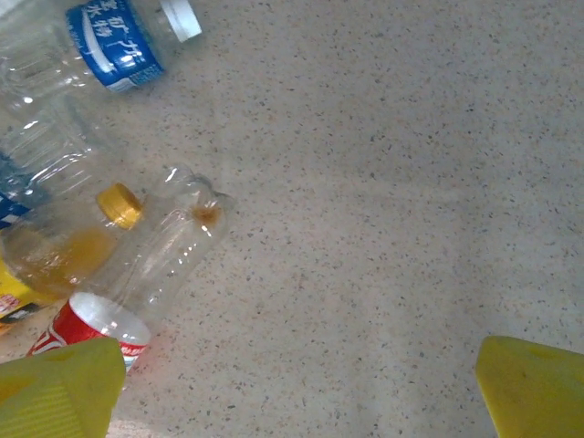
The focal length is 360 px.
1. If you were moving the red label @ (67, 328) instead, would you move it left or right, as the camera sees it, to put it dead centre?
Right.
2. After flipping this image so left swaps with right, is the red label @ (67, 328) on the left or right?
Right.
3. To get the bottle @ (122, 305) out of the picture by the shortest sideways route, do I slide it left or right?
Left.
